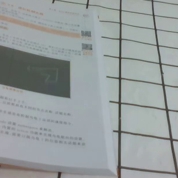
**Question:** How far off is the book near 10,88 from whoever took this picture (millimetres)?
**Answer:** Approx. 326 mm.

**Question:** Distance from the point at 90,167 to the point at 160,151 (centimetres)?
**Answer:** Approx. 7.2 cm.

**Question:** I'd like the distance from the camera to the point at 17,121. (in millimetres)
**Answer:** Approx. 296 mm.

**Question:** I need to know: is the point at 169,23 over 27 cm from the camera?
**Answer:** Yes.

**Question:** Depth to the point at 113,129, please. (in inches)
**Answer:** Approx. 12.9 in.

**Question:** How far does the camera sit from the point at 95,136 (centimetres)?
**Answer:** Approx. 29.3 cm.

